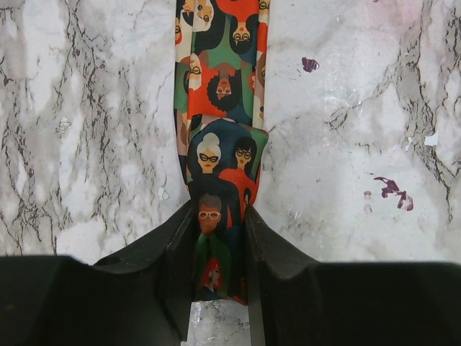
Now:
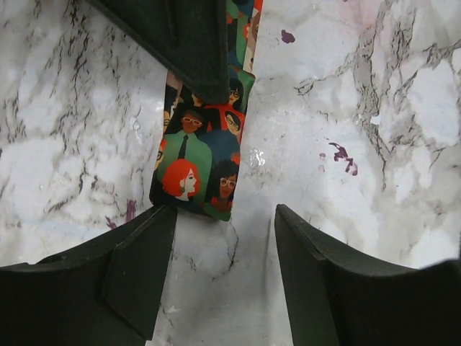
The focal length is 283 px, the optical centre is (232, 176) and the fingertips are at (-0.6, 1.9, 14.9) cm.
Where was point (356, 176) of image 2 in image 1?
[412, 211]
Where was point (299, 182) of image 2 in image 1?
[343, 228]
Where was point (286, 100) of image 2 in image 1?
[317, 139]
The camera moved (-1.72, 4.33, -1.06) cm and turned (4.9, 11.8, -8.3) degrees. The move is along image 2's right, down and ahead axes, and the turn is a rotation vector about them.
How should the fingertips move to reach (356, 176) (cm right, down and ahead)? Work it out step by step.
Match in image 1: (412, 211)
Lens distortion: small
Without the rotation = (412, 211) rotated by (-4.9, -11.8, 8.3) degrees = (333, 251)
Parallax in y = 251 - 176 = 75 px
Pixels from centre = 251 - 176 = 75 px
Depth = (focal length × move down - pixels from centre × move ahead) / parallax = (283 × 4.33 - 75 × (-1.06)) / 75 = (1225.39 - (-79.5)) / 75 = 1304.89 / 75 = 17.4 cm
Right of the camera = (x - centre x) × depth / focal length = (356 - 232) × 17.4 / 283 = 7.6 cm
Down from the camera = (y - centre y) × depth / focal length = (176 - 176) × 17.4 / 283 = 0.0 cm
Offset = (right, down, depth) - fingertips = (7.6, 0.0, 17.4) - (-0.6, 1.9, 14.9) = (8.2, -1.9, 2.5) cm
Between the fingers? no
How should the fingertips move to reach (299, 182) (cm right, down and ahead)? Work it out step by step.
Match in image 1: (343, 228)
Lens distortion: small
Without the rotation = (343, 228) rotated by (-4.9, -11.8, 8.3) degrees = (272, 261)
Parallax in y = 261 - 182 = 79 px
Pixels from centre = 261 - 176 = 85 px
Depth = (focal length × move down - pixels from centre × move ahead) / parallax = (283 × 4.33 - 85 × (-1.06)) / 79 = (1225.39 - (-90.1)) / 79 = 1315.49 / 79 = 16.7 cm
Right of the camera = (x - centre x) × depth / focal length = (299 - 232) × 16.7 / 283 = 4.0 cm
Down from the camera = (y - centre y) × depth / focal length = (182 - 176) × 16.7 / 283 = 0.4 cm
Offset = (right, down, depth) - fingertips = (4.0, 0.4, 16.7) - (-0.6, 1.9, 14.9) = (4.6, -1.5, 1.8) cm
Between the fingers? no
